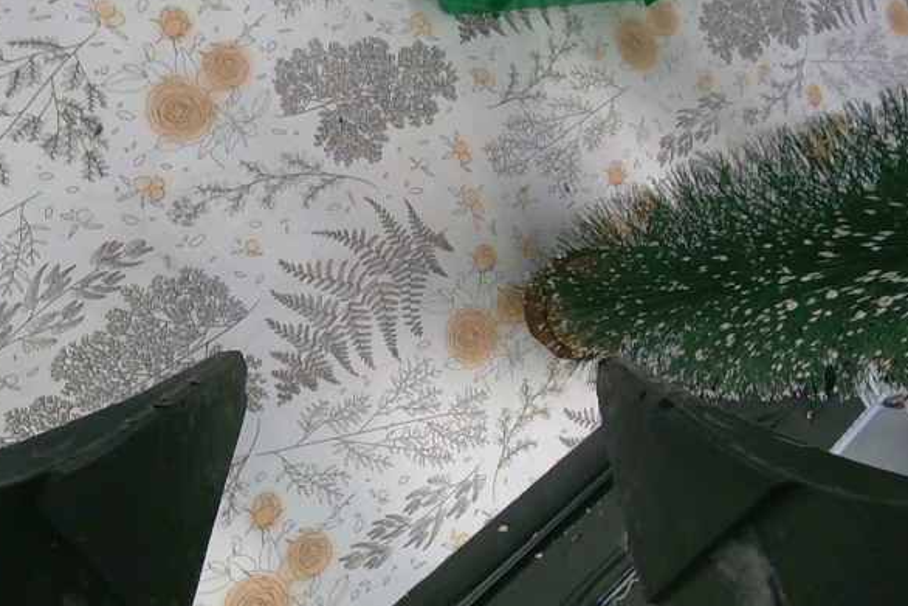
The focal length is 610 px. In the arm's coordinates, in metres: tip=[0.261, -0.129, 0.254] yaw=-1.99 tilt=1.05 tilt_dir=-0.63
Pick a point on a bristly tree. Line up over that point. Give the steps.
Bristly tree: pixel (755, 275)
Where the gripper would land: (281, 371)
Gap right in the image: about 0.152 m
Gap up in the image: about 0.038 m
Image right, in the arm's axes = (cos(yaw), sin(yaw)) = (cos(-1.99), sin(-1.99)) = (-0.407, -0.913)
Image up, in the arm's axes = (-sin(yaw), cos(yaw)) = (0.913, -0.407)
Move = gap right * image right + gap up * image up = 0.152 * (-0.407, -0.913) + 0.038 * (0.913, -0.407) = (-0.027, -0.154) m
Goal = tip + move = (0.261, -0.129) + (-0.027, -0.154) = (0.234, -0.283) m
Length of the move = sqrt((-0.027)^2 + (-0.154)^2) = 0.156 m
Lined up to begin with (within 0.02 m)? 0.156 >= 0.02, so no
